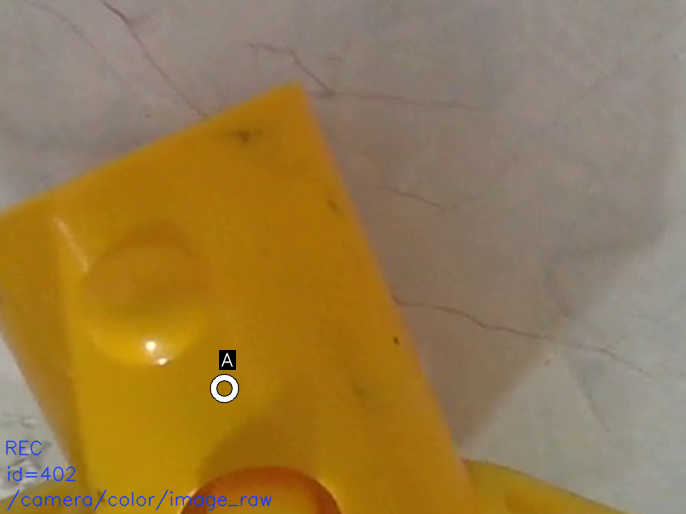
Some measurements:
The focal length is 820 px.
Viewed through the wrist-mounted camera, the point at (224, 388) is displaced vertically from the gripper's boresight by 28 millimeters up.
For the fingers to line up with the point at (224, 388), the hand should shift 6 millimeters to the left.
